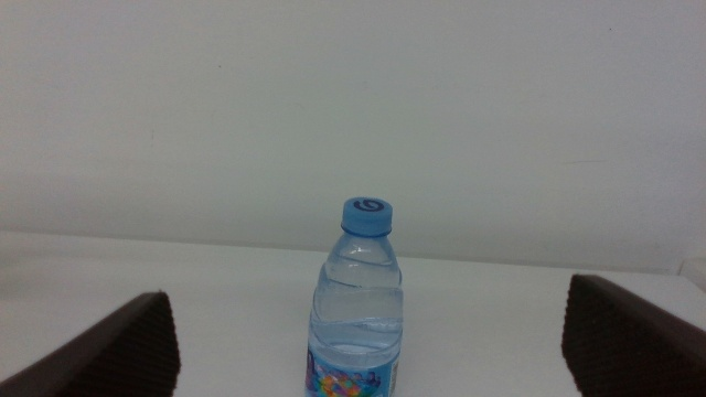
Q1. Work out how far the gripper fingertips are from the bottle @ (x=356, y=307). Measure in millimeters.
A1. 235 millimetres

